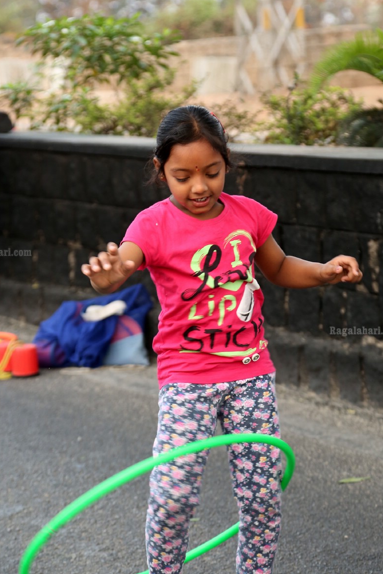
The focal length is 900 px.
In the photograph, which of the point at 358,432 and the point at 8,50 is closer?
the point at 358,432

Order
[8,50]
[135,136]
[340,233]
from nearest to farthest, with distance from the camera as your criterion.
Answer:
[340,233]
[135,136]
[8,50]

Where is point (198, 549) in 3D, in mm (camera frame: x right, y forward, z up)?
(27, 3268, -958)

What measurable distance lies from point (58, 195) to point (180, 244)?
445 cm

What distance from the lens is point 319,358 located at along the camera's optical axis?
5501 mm

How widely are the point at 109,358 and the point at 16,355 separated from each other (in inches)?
26.0

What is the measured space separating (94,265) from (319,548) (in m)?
1.70

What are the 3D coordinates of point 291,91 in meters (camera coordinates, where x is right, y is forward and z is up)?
(0.75, 6.85, 1.47)

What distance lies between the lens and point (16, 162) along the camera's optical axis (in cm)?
749

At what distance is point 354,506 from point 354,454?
2.14ft

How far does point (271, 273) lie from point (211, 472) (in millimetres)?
1678

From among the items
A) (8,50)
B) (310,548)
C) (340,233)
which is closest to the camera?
(310,548)

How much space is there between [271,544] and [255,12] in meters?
25.8

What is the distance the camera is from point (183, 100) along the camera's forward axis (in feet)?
27.2

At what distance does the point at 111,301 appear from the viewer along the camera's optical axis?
6556mm

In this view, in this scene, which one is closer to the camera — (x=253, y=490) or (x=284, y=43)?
(x=253, y=490)

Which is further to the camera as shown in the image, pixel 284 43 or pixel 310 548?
pixel 284 43

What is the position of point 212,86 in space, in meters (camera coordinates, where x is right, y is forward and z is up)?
(0.52, 22.89, 5.05)

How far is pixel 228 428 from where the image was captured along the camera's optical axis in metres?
2.93

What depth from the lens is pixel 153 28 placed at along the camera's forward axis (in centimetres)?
2741

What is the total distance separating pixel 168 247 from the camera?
287 centimetres

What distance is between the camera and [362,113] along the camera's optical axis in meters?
6.54

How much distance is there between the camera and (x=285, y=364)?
571cm
